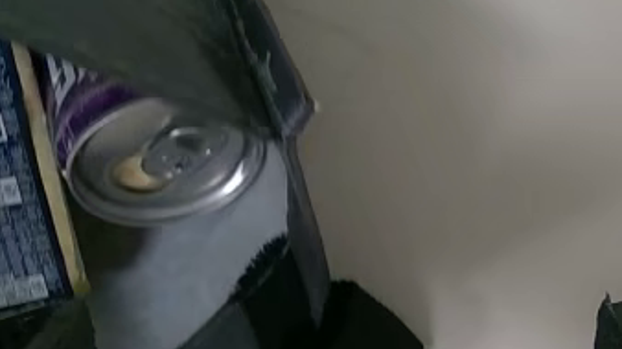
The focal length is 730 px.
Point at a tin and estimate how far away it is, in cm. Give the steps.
Position in the image: (146, 164)
Opposite edges: (50, 126), (235, 197)
Size in pixels = √((235 - 50)² + (197 - 126)²) = 198 px
Real size ≈ 5.6 cm
Depth = focal length · real size / size in pixels = 730 · 5.6 / 198 = 20.6 cm
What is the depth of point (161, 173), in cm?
20.6
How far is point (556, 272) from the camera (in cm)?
18.3
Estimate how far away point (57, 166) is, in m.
0.21
